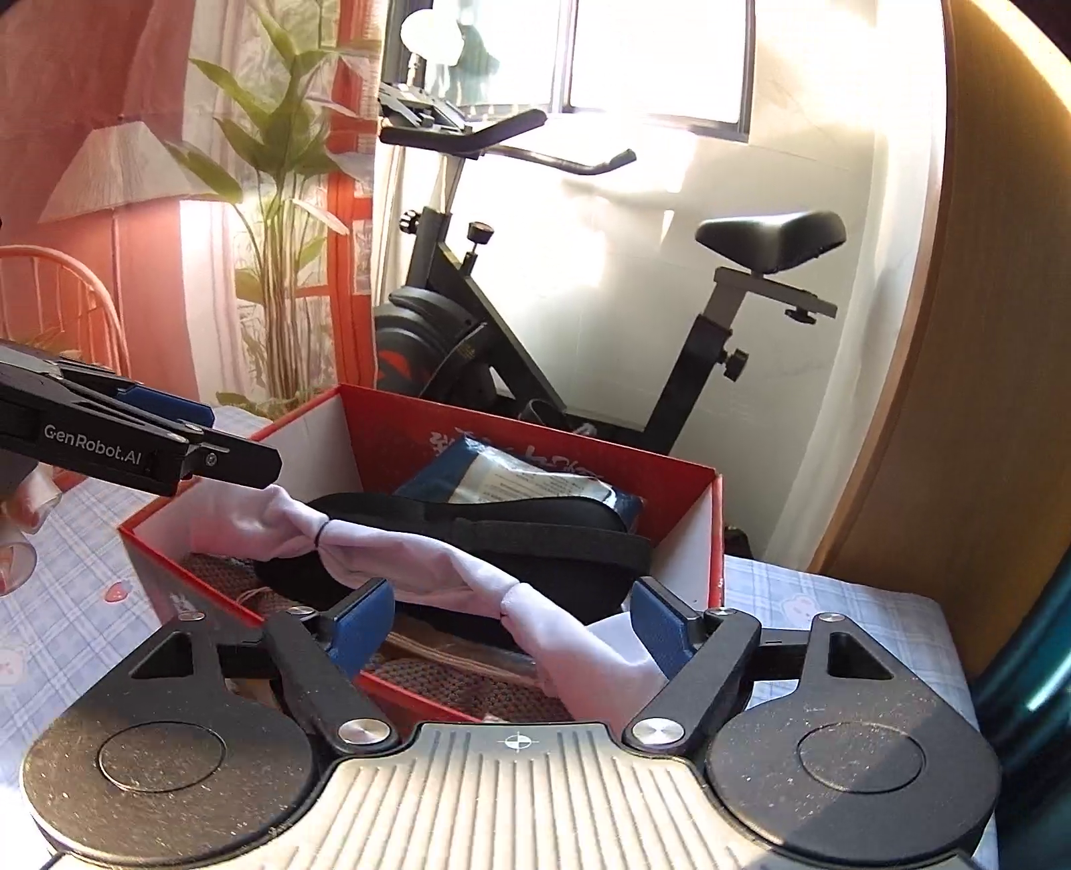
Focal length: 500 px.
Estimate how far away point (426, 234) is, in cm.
92.5
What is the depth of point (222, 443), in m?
0.170
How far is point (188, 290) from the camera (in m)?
0.598
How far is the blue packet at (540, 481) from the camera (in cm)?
32.2
